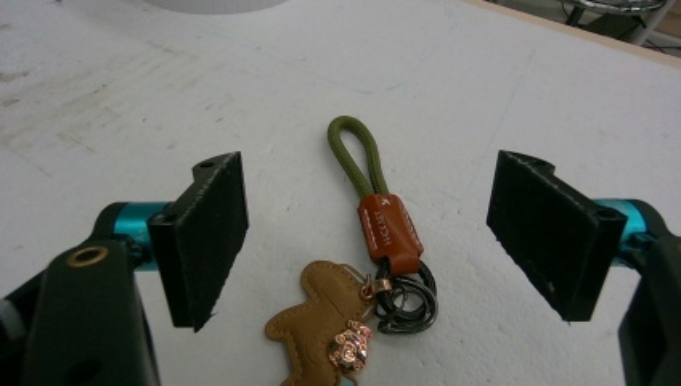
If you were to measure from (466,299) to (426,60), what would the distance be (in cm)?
19.5

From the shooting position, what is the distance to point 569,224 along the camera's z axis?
7.8cm

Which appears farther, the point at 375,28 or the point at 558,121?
the point at 375,28

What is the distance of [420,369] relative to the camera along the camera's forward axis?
0.13m

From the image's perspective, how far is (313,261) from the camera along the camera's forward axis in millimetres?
151

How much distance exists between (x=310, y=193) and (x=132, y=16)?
242 millimetres

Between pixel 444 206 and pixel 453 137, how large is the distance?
57 millimetres

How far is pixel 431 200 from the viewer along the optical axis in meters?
0.18

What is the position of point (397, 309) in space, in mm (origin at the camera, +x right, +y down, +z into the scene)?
(23, 47, 139)

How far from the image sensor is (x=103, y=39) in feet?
0.86

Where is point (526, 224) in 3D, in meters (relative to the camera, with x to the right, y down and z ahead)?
(0.050, 0.009, 0.094)

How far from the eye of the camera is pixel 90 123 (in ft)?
0.67

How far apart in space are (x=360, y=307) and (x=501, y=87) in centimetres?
20.2

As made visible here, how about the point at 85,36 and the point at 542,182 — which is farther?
the point at 85,36

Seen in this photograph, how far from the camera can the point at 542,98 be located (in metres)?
0.25

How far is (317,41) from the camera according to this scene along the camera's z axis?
0.28 meters

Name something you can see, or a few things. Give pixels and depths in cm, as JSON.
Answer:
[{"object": "keychain", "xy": [383, 242], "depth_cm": 14.8}]

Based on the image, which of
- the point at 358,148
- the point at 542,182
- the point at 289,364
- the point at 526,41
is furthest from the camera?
the point at 526,41
